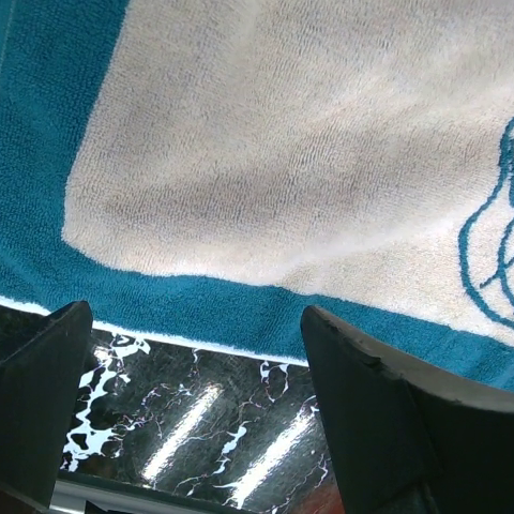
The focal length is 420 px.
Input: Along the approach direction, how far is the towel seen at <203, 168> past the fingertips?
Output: 0.073 m.
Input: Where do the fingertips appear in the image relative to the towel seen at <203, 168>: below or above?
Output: Below.
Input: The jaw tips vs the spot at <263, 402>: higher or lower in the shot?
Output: Higher.
